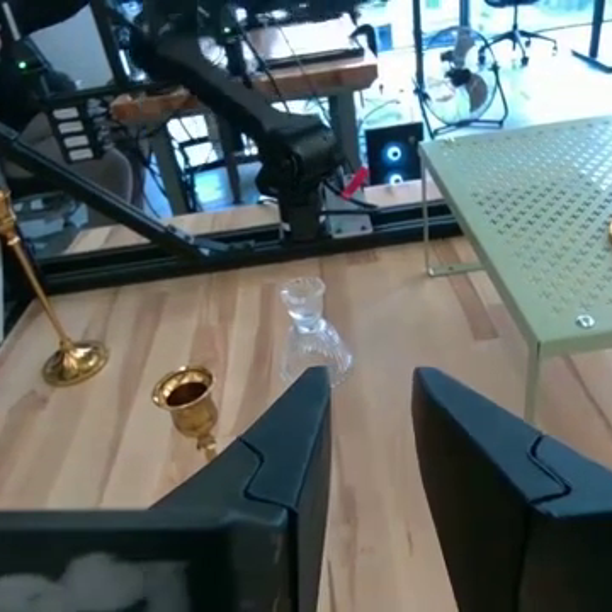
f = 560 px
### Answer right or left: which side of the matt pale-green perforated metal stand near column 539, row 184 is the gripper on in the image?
Left.

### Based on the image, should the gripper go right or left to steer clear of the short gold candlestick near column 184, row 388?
Right.

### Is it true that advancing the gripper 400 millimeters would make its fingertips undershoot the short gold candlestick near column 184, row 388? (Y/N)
N.

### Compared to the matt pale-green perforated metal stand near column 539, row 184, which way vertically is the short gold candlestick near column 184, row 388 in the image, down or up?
Down.

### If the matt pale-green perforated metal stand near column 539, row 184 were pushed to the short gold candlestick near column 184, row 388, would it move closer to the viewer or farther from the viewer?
Closer.

